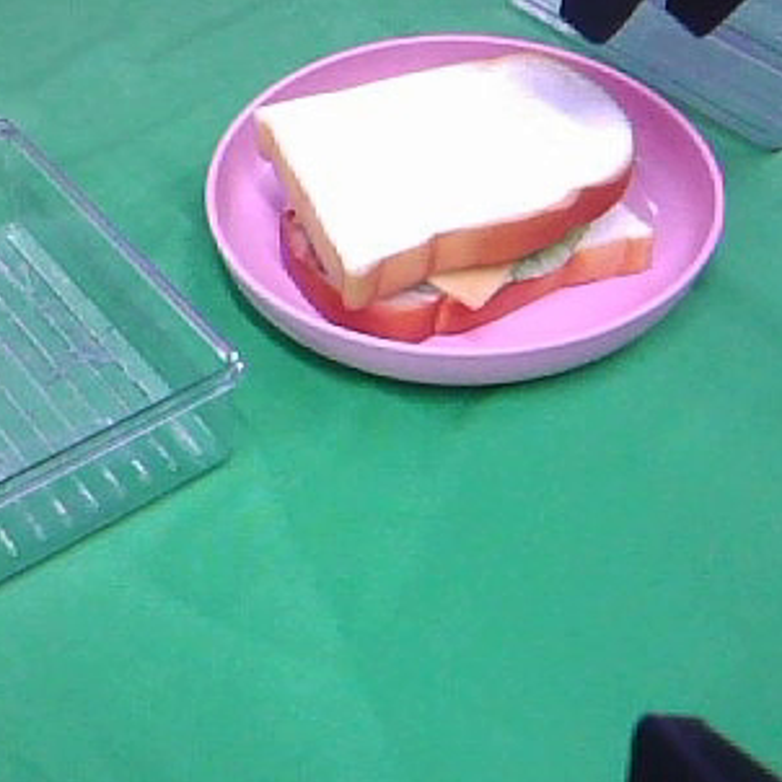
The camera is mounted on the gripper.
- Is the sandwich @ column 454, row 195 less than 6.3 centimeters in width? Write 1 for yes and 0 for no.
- 0
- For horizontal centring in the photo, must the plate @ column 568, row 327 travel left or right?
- left
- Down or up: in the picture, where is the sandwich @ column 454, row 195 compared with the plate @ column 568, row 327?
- up
